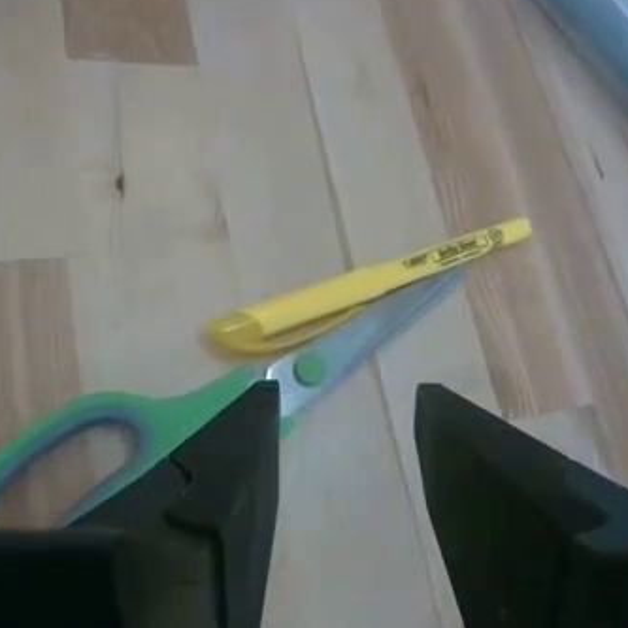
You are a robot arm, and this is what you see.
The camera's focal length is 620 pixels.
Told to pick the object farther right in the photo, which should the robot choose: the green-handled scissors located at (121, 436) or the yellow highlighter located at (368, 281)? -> The yellow highlighter
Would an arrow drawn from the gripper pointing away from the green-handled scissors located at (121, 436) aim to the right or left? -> Right
